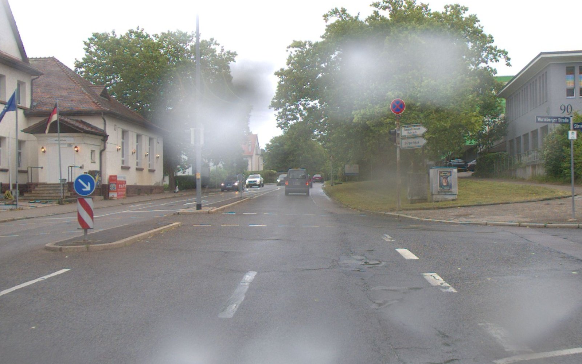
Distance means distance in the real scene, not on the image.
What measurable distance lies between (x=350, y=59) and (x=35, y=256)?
31.3 m

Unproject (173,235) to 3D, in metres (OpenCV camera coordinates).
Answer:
(-2.76, 1.20, 14.04)

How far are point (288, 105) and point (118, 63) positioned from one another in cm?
1583

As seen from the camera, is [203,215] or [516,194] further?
[516,194]

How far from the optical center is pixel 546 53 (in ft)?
128

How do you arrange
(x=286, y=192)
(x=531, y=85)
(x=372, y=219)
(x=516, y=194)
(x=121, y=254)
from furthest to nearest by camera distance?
1. (x=531, y=85)
2. (x=286, y=192)
3. (x=516, y=194)
4. (x=372, y=219)
5. (x=121, y=254)

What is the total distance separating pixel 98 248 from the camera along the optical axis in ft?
38.4

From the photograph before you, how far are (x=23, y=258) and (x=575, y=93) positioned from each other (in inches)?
1513

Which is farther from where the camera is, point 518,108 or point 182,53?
point 182,53

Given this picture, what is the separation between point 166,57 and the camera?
5584 centimetres

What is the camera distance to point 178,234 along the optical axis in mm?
14336

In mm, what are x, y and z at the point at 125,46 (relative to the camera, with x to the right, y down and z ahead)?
(-14200, -11145, 51304)

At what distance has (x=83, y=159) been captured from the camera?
1410 inches

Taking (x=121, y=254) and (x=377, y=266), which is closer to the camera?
(x=377, y=266)

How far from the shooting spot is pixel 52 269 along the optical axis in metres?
9.61

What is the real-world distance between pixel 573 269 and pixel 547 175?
30.0 meters

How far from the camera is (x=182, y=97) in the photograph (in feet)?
190

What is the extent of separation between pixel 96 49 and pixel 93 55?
0.89 metres

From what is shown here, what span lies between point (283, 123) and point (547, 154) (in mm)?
20477

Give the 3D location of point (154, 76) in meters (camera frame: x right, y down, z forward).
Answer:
(-11.67, -8.66, 51.05)

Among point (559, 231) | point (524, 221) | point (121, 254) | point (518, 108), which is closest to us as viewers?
point (121, 254)

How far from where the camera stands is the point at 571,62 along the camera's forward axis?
130 ft

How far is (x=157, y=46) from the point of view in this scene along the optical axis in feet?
184
